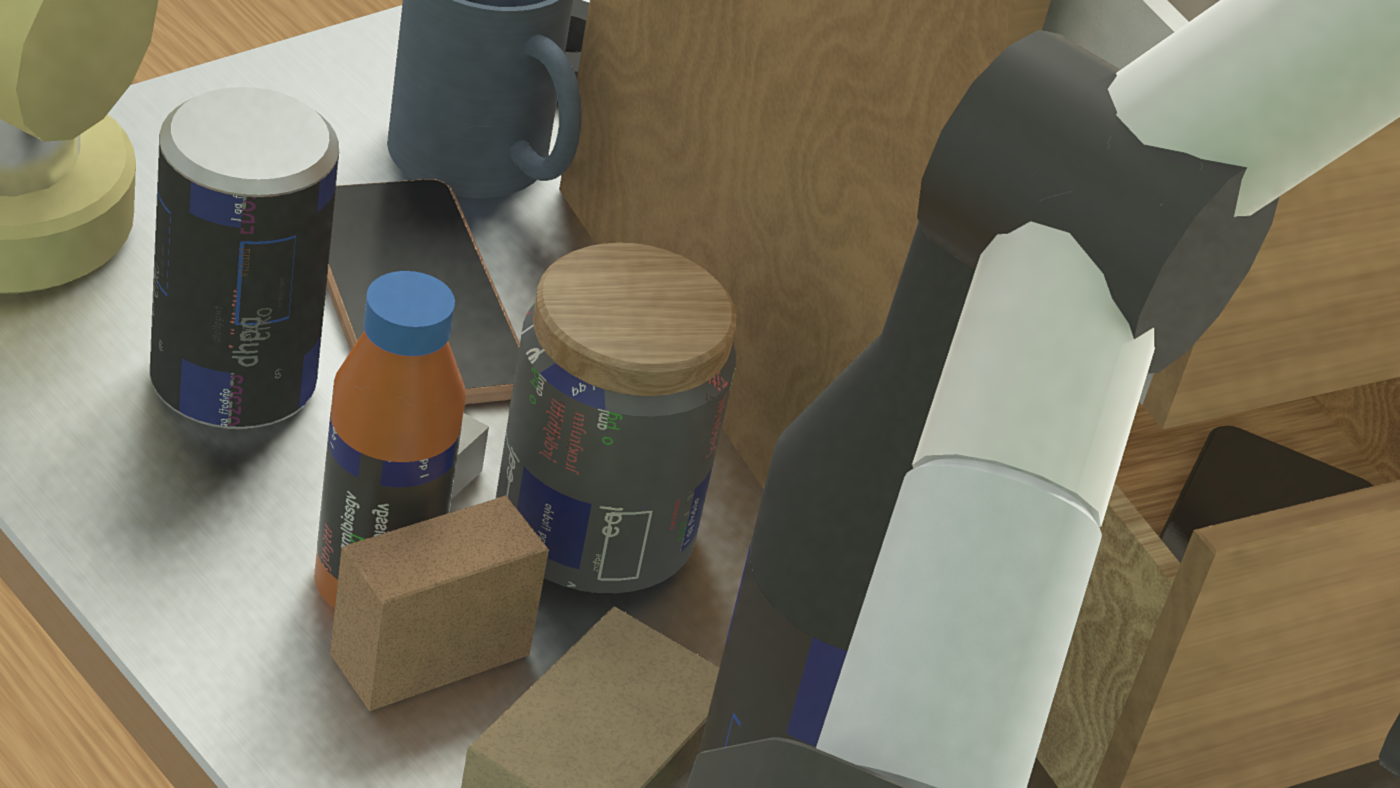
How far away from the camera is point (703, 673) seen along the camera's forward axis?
0.942 meters

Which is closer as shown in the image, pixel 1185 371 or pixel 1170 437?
pixel 1185 371

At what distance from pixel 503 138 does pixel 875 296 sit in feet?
0.866

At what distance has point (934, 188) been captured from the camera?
0.565 m

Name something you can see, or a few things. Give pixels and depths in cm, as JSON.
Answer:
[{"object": "jar", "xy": [618, 413], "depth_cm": 93.1}, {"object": "mug", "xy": [484, 94], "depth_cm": 113.6}]

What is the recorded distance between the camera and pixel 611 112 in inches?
44.20

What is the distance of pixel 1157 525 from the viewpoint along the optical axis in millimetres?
1054

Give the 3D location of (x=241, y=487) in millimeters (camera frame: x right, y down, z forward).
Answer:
(-175, 36, 1008)

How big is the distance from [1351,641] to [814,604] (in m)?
0.232

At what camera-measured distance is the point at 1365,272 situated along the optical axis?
837mm

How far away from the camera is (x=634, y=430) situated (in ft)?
3.071

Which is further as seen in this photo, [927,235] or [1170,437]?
[1170,437]

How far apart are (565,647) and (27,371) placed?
0.810ft

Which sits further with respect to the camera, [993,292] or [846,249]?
[846,249]

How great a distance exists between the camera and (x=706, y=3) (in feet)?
3.371

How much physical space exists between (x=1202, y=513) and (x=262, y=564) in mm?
370

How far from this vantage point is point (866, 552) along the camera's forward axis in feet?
2.489

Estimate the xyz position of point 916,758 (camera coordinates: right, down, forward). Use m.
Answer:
(0.042, 0.071, 0.512)
